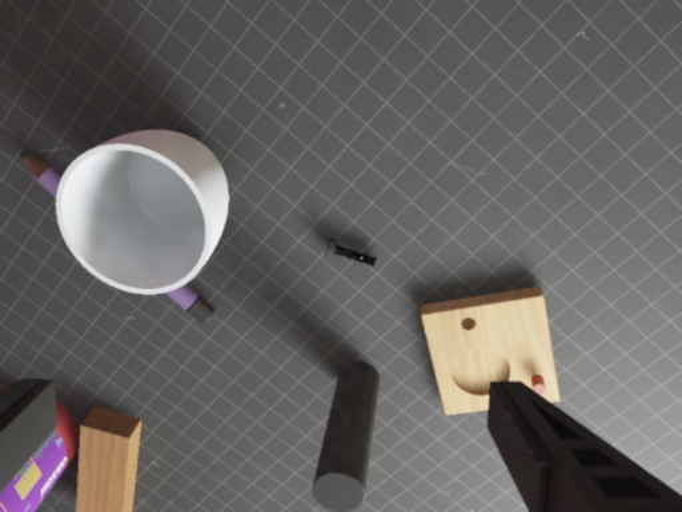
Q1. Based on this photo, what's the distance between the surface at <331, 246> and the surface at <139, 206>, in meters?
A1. About 0.095 metres

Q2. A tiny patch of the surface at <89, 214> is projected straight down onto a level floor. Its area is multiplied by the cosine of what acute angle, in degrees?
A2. About 84°

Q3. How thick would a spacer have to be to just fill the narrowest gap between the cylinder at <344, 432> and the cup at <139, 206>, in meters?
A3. About 0.095 metres

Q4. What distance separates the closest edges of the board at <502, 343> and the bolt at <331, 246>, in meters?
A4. About 0.032 metres

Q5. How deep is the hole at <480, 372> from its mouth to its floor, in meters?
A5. About 0.004 metres

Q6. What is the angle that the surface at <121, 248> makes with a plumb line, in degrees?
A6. About 7°

